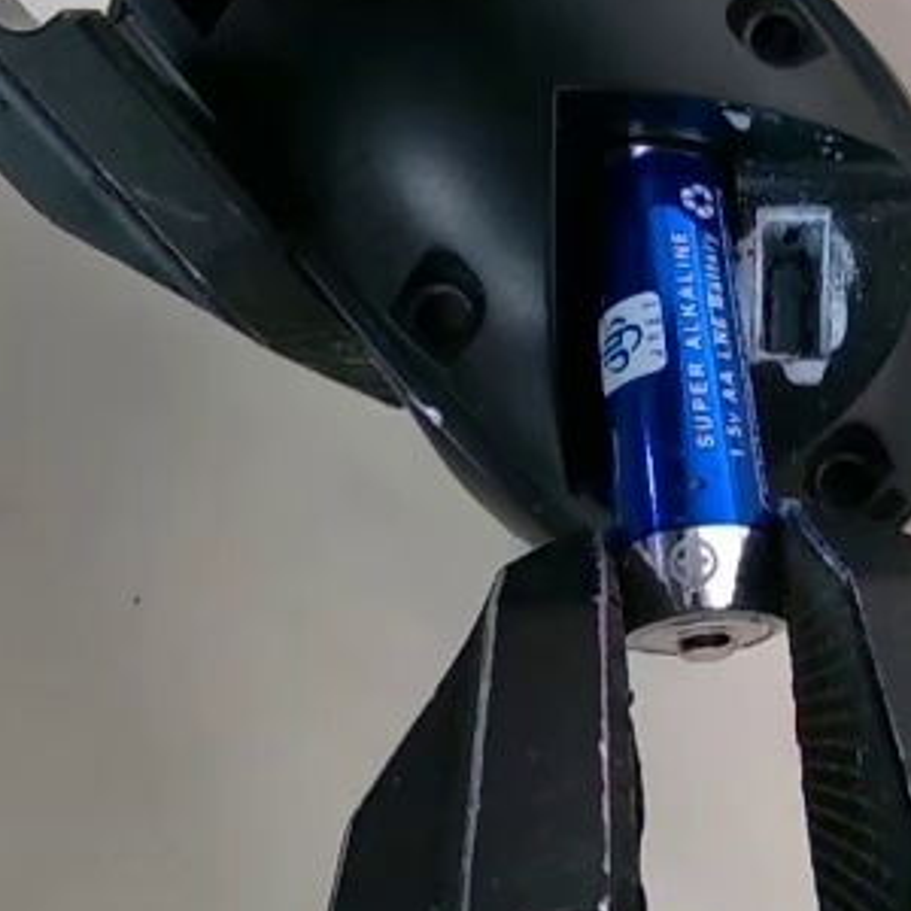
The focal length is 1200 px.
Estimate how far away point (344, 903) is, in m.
0.062
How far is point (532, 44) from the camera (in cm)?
10.8
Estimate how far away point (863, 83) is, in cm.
11.0
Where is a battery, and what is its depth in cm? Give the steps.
Position in the image: (690, 487)
Opposite edges: (658, 145), (704, 656)
Apparent size = √((704 − 658)² + (656 − 145)²) = 513 px
Real size ≈ 4.6 cm
Depth = focal length × real size ÷ apparent size = 1200 × 4.6 ÷ 513 = 10.8 cm
